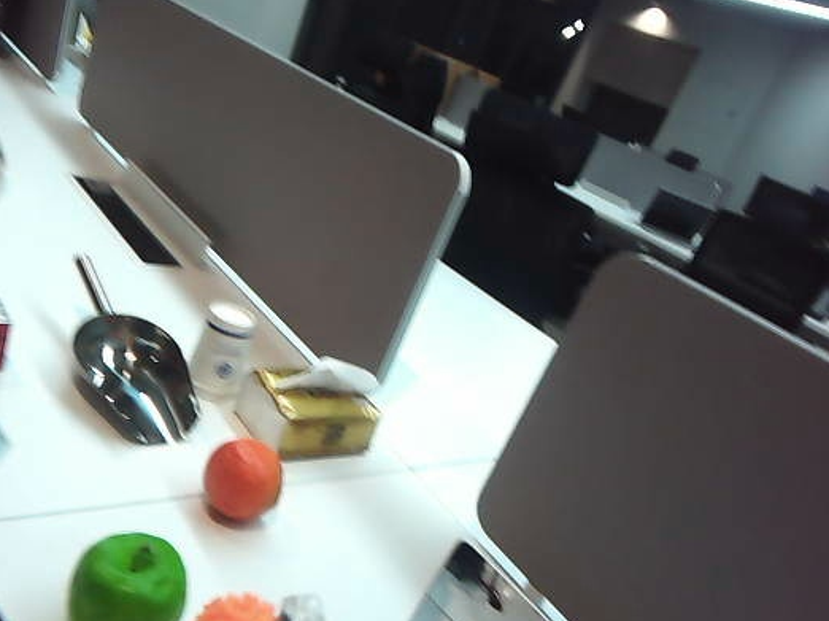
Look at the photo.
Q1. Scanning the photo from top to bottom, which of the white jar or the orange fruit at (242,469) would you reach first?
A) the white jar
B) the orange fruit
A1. A

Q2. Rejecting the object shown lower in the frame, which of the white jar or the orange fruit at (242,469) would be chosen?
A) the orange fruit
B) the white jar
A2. B

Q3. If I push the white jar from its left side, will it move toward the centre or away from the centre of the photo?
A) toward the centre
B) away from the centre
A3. A

